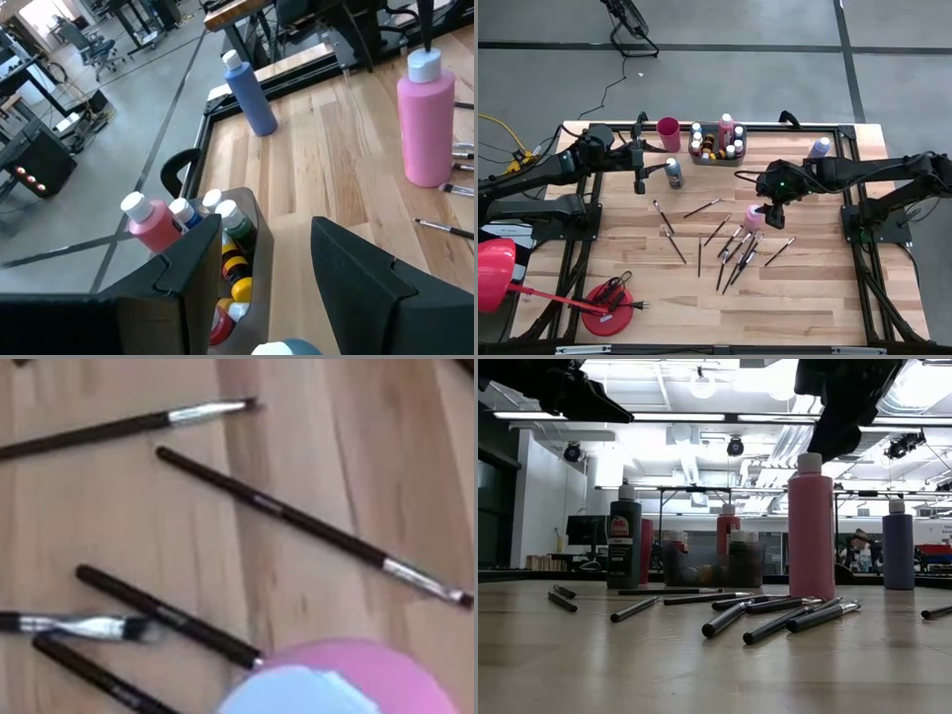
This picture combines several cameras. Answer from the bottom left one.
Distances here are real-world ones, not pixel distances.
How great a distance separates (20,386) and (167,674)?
14.3 centimetres

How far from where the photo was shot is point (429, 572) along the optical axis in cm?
28.0

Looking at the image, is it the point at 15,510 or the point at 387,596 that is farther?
the point at 15,510

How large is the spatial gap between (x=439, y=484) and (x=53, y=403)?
164 mm

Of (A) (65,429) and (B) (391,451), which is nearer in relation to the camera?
(B) (391,451)

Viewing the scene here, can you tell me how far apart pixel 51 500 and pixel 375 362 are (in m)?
0.141

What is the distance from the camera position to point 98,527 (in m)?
0.320

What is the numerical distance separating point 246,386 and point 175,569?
8.1cm

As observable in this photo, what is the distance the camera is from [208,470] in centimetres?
31.4

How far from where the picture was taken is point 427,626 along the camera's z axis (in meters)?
0.273

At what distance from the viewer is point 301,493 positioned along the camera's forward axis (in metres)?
0.304

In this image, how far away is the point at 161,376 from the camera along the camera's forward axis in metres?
0.338

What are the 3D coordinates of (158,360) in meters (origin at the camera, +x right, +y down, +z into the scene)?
(-0.030, -0.072, 0.341)

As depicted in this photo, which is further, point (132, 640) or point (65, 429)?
point (65, 429)

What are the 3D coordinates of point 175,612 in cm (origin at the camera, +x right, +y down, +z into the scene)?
(-2.2, 2.9, 29.4)

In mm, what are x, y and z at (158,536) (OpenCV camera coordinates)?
(-29, 1, 313)

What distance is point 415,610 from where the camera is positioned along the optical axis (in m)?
0.276

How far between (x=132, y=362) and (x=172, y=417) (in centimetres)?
3.5

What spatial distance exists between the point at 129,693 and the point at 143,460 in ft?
0.313

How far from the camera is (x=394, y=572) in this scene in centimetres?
28.0

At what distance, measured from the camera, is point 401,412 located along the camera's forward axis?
0.305 meters
